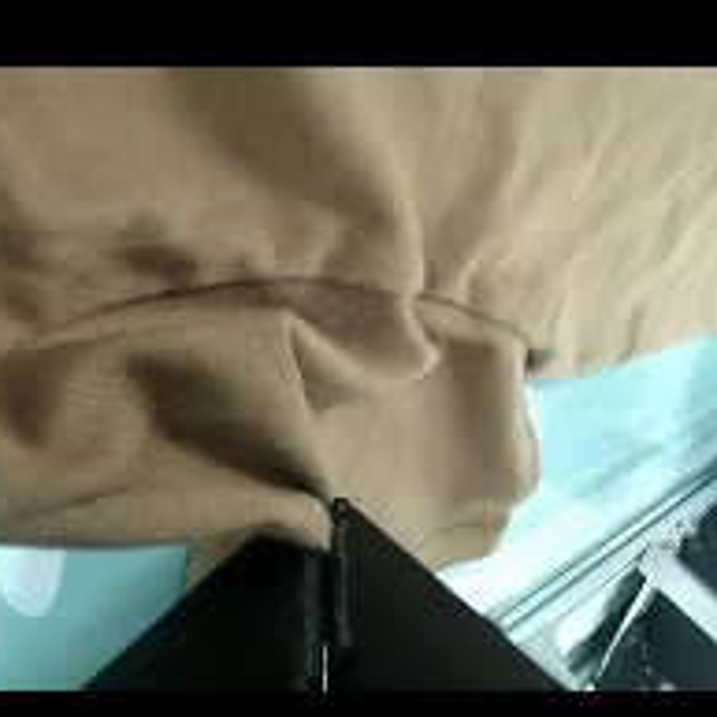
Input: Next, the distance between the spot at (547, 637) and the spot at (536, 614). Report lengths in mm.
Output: Around 31 mm
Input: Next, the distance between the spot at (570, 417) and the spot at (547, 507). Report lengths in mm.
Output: Around 53 mm
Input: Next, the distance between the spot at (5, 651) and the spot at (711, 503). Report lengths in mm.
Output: Around 527 mm
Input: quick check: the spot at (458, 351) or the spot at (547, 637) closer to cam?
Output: The spot at (458, 351)
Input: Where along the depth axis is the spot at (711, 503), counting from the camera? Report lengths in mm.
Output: Around 601 mm
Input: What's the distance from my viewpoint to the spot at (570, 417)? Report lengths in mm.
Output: Around 356 mm
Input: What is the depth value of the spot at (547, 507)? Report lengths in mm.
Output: Around 390 mm
